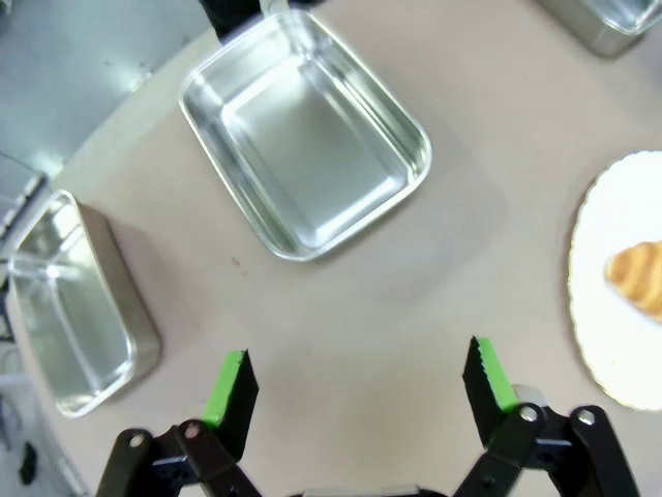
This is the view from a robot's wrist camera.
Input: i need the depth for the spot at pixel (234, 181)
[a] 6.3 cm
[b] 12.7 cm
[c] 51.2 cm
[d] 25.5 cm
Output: d
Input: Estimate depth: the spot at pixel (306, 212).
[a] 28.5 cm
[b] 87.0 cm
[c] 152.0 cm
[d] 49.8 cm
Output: a
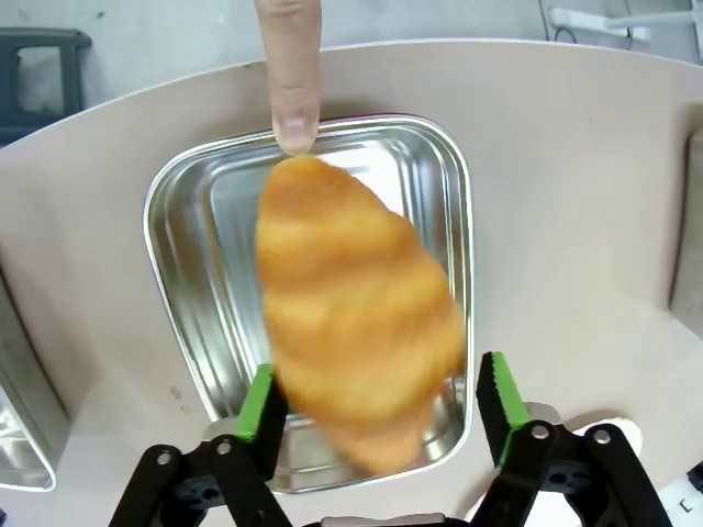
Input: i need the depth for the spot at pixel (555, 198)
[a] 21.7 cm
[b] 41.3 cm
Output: a
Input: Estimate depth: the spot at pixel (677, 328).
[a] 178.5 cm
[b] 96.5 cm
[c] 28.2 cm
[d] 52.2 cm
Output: c
